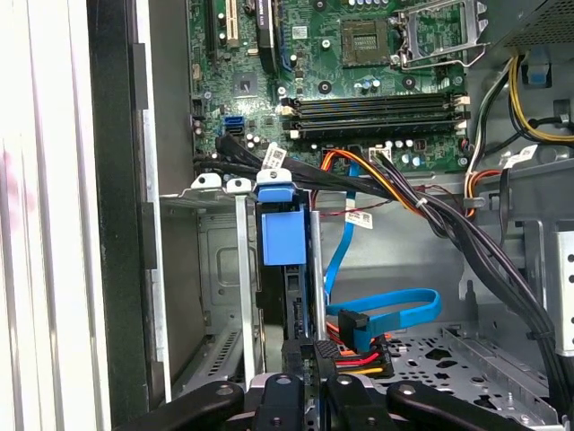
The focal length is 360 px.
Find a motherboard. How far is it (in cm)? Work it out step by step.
Location: (303, 76)
Edges: (191, 86), (465, 86)
Size in the image = 465 - 191 = 274 px
Real size ≈ 24.7 cm
Distance = focal length * real size / size in the image = 360 * 24.7 / 274 = 32.5 cm
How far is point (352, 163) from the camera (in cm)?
28.4
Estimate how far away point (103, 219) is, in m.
0.165
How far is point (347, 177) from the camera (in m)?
0.269
